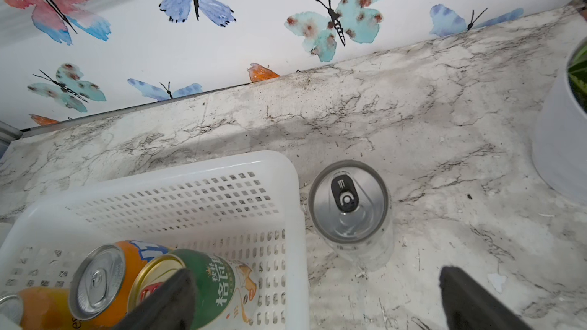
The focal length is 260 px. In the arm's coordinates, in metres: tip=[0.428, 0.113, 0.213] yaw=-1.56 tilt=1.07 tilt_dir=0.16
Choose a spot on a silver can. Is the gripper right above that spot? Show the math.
Silver can: at (348, 205)
Where the gripper would land: (363, 309)
Gap right in the picture ~ 0.008 m, ignoring height (the point only appears left of the landing spot because of the viewpoint)
Gap up in the picture ~ 0.049 m
Picture right, in the arm's axes = (cos(yaw), sin(yaw)) = (cos(-1.56), sin(-1.56)) = (0.011, -1.000)
Picture up, in the arm's axes = (-sin(yaw), cos(yaw)) = (1.000, 0.011)
Move = gap right * picture right + gap up * picture up = 0.008 * (0.011, -1.000) + 0.049 * (1.000, 0.011) = (0.049, -0.007) m
Goal = tip + move = (0.428, 0.113) + (0.049, -0.007) = (0.477, 0.106) m
Distance to move = sqrt(0.049**2 + (-0.007)**2) = 0.049 m
Lined up (within 0.02 m)? 0.049 >= 0.02, so no
